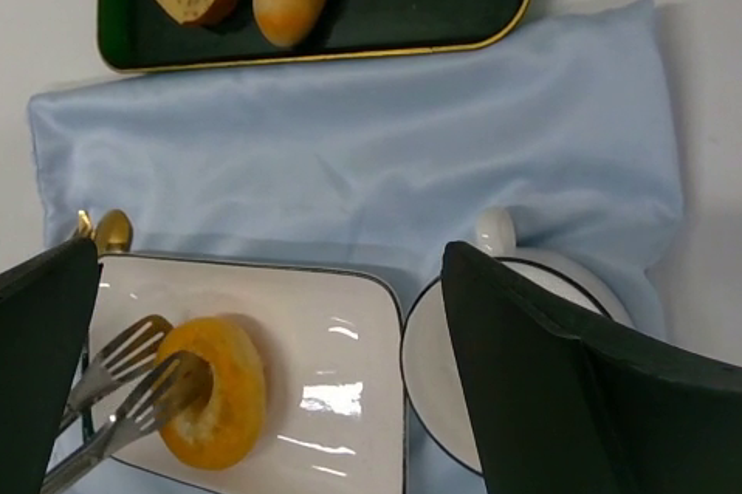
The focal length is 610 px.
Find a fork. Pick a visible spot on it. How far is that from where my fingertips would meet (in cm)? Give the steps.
Where the fingertips would meet: at (267, 253), depth ≈ 14.9 cm
Fork: at (127, 356), depth ≈ 41.7 cm
Ahead = object depth − fingertip depth = 41.7 − 14.9 = 26.8 cm
Right of the fingertips ≈ -10.6 cm
Down from the fingertips ≈ 10.6 cm
Straight-line distance = √(ahead² + right² + down²) = √(26.8² + (-10.6)² + 10.6²) = 30.7 cm
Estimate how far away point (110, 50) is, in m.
0.457
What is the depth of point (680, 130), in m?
0.284
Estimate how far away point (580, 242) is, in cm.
30.1
